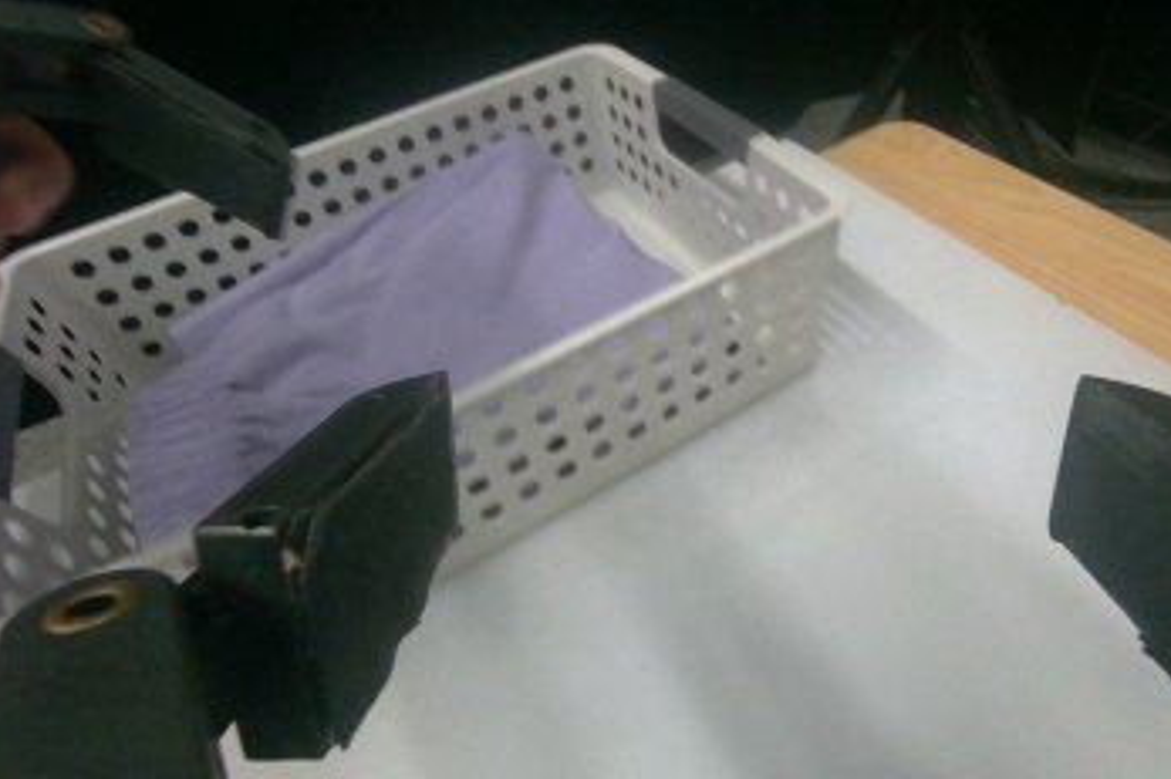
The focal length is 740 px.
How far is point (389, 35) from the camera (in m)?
0.93
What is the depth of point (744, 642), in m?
0.24
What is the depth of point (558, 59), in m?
0.38
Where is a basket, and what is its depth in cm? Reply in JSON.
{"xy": [598, 399], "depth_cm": 25.0}
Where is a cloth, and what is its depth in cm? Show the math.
Position in the image: (480, 264)
Opposite edges: (132, 439), (590, 209)
Size in the image = √((590 − 132)² + (439 − 209)²) = 513 px
Physical size ≈ 22.7 cm
Depth = focal length × physical size ÷ size in the image = 740 × 22.7 ÷ 513 = 32.7 cm
